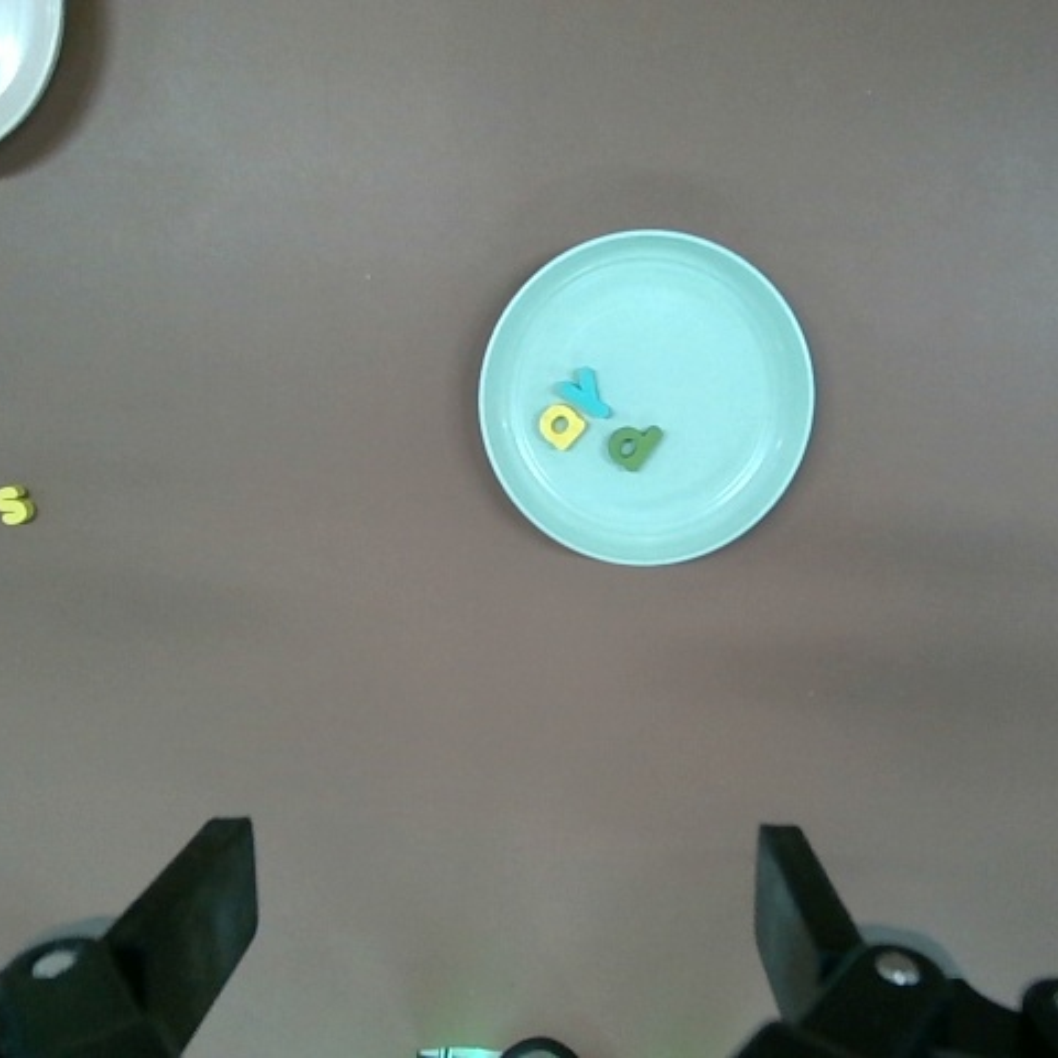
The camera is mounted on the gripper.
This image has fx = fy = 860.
### Give your best guess for how wide the blue plate is.
A) 11.8 inches B) 7.8 inches C) 5.2 inches
B

### Estimate how far from the lens the blue plate is.
A) 11.2 inches B) 20.3 inches
B

